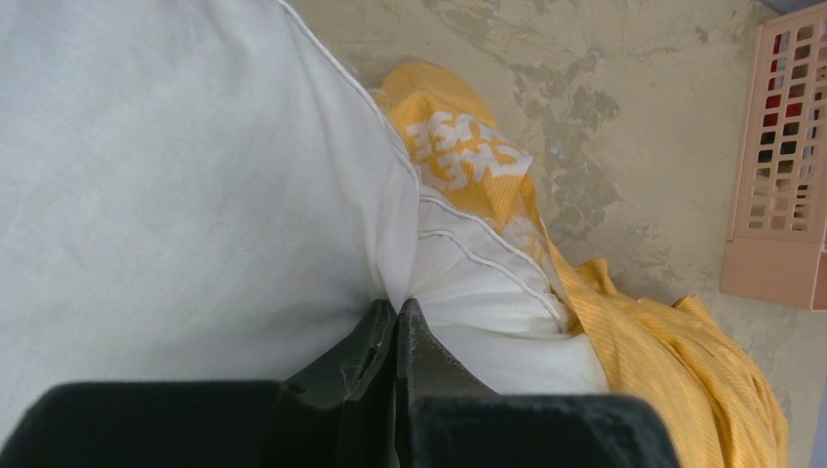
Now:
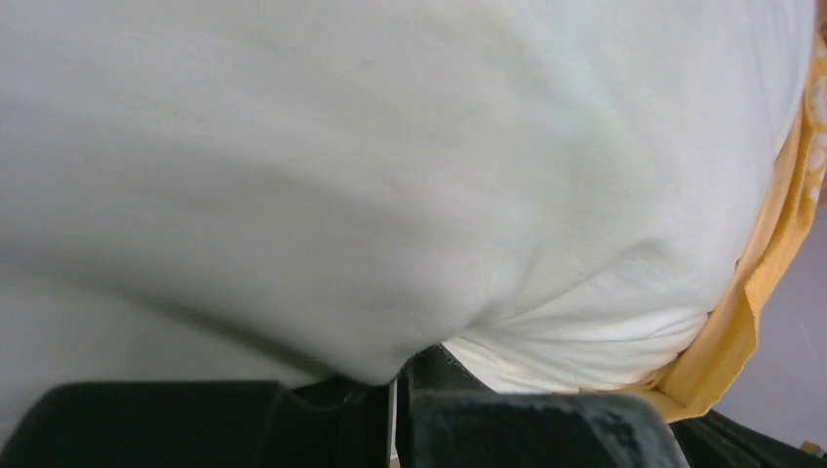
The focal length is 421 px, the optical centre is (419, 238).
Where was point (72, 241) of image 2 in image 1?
out of view
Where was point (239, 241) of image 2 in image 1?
out of view
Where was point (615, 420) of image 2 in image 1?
on the gripper
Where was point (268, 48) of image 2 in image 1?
out of view
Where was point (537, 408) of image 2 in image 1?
on the gripper
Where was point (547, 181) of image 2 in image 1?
out of view
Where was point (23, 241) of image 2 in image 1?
out of view
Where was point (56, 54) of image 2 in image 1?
out of view
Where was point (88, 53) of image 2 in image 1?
out of view
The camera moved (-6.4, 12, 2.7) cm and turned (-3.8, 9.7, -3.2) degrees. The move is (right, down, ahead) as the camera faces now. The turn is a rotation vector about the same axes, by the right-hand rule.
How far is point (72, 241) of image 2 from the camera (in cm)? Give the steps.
Match in image 1: out of view, so can't triangulate
Estimated depth ≈ 7.7 cm
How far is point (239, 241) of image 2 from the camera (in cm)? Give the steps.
Match in image 1: out of view, so can't triangulate
Estimated depth ≈ 8.8 cm
